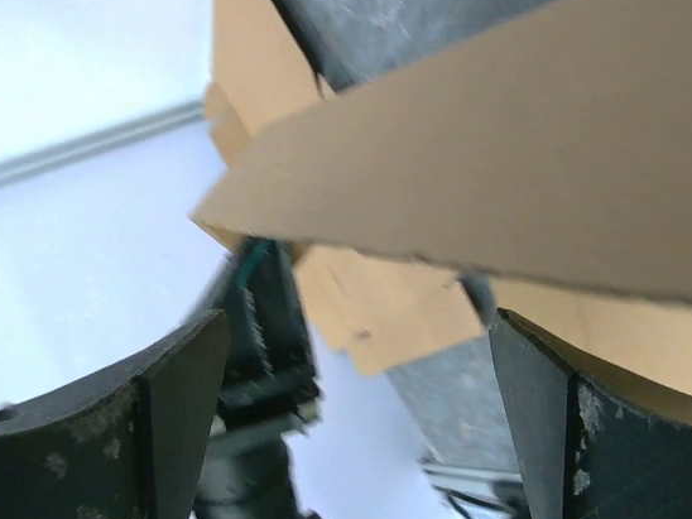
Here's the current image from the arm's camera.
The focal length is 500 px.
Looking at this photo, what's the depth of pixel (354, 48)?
45.7cm

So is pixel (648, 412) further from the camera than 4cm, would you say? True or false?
True

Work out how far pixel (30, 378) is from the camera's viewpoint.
70.4cm

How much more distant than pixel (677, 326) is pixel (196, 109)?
58.8cm

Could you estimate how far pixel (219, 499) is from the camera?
24.3cm

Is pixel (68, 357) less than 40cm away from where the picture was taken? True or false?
False

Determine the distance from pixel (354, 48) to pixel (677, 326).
34.8cm

